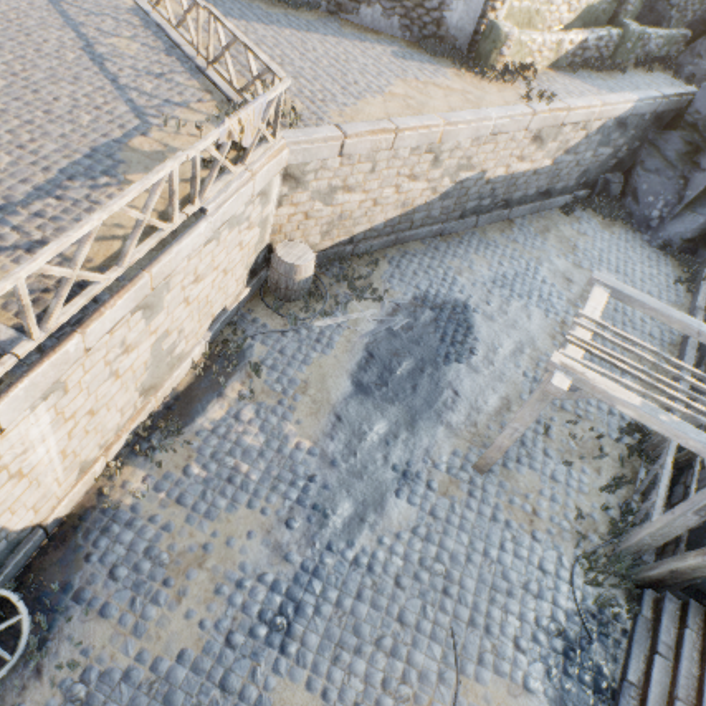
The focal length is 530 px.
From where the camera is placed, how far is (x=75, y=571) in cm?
731

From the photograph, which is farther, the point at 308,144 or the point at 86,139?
the point at 308,144

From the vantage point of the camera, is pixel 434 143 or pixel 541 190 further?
pixel 541 190

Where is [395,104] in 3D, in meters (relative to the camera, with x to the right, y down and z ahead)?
(0.93, -5.92, 13.12)

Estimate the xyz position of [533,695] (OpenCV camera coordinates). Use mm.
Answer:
(2597, 5059, 8029)

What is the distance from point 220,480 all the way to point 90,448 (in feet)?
7.35

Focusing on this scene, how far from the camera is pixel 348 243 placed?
1392 cm

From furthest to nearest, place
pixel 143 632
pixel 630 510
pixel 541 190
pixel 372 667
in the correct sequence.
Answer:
pixel 541 190
pixel 630 510
pixel 372 667
pixel 143 632

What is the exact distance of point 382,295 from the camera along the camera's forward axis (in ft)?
44.1

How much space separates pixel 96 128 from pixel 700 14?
2149 cm

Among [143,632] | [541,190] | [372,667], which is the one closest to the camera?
[143,632]

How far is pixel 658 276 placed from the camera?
1722 cm

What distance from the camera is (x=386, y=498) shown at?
31.4 ft

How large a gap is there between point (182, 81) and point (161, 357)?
21.4 feet

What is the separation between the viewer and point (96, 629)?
272 inches

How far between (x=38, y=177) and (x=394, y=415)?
7713mm

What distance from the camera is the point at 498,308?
14.2m

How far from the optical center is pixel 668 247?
18.1 m

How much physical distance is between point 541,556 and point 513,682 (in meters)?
2.25

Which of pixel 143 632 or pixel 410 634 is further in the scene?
pixel 410 634

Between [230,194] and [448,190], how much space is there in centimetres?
763

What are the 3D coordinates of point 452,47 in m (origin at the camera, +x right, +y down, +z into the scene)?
(2.76, -8.91, 16.27)

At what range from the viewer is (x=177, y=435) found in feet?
30.1
